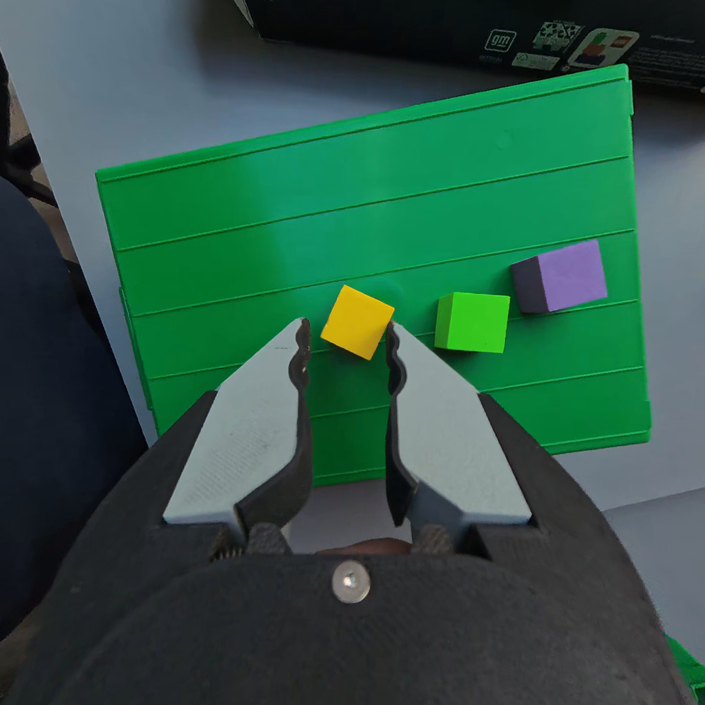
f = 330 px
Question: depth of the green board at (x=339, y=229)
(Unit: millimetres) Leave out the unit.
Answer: 165

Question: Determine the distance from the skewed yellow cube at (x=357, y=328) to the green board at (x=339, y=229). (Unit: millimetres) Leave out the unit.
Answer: 57

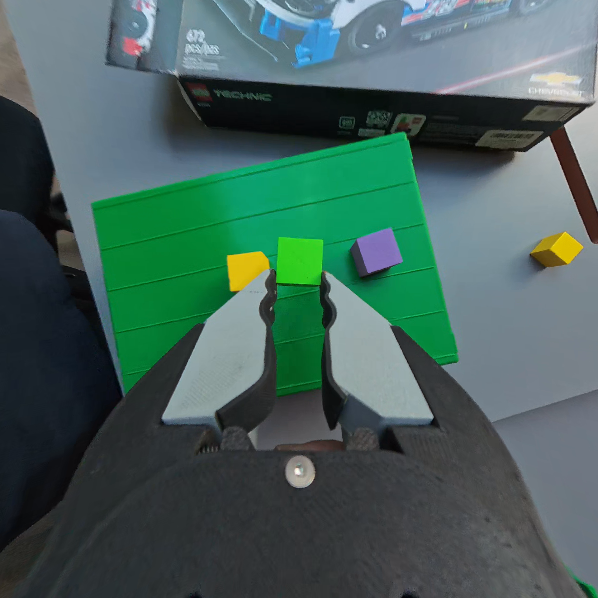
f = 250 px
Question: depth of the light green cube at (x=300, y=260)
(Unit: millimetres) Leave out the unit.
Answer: 136

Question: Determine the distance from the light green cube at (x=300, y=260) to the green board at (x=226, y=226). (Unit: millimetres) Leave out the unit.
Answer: 95

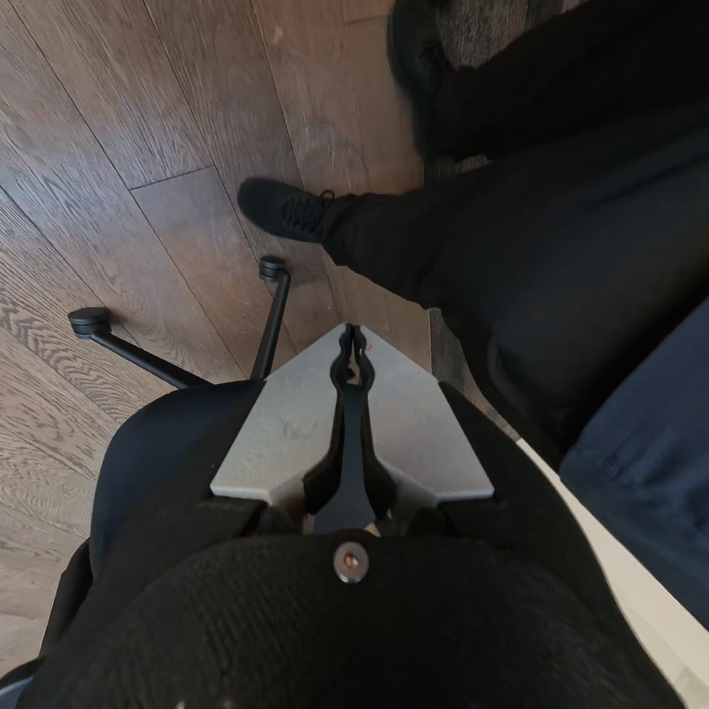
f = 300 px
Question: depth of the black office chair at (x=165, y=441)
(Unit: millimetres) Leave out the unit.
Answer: 348

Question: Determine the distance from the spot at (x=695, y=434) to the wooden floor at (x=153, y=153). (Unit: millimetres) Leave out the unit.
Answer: 786

